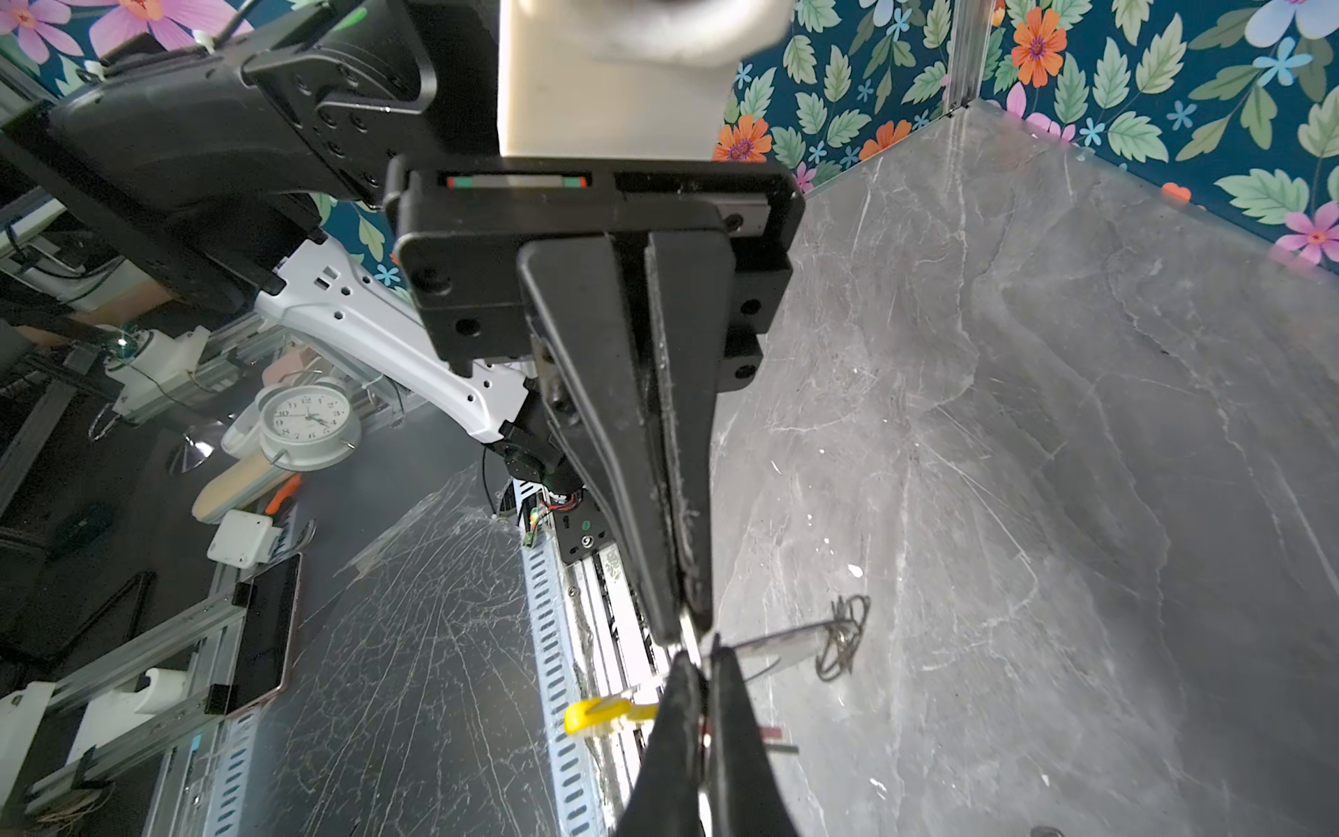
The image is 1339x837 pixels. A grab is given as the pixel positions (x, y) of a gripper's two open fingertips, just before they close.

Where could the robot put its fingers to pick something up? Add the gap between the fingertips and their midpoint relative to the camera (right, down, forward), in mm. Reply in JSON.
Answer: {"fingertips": [[601, 679], [617, 755]], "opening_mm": 32, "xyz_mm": [-45, 142, 227]}

